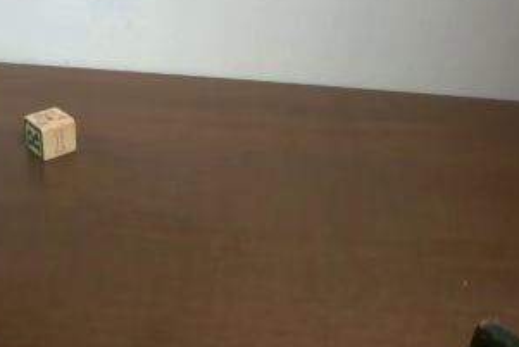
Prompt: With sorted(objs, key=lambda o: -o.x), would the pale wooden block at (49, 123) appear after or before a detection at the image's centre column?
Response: after

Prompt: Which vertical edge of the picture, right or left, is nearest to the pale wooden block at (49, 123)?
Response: left

